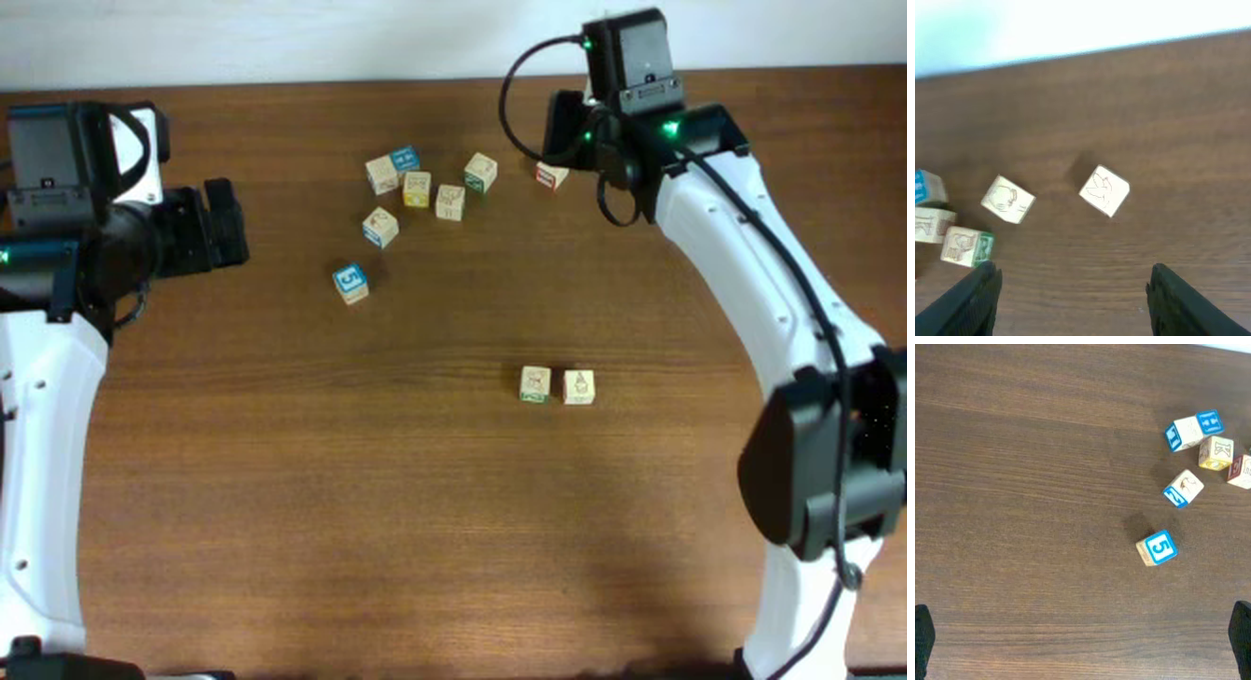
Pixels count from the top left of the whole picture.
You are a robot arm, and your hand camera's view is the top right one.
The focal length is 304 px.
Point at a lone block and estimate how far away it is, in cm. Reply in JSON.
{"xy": [1105, 191], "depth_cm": 25.0}
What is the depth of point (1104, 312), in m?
0.25
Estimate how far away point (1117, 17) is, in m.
0.29
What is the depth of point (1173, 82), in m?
0.30
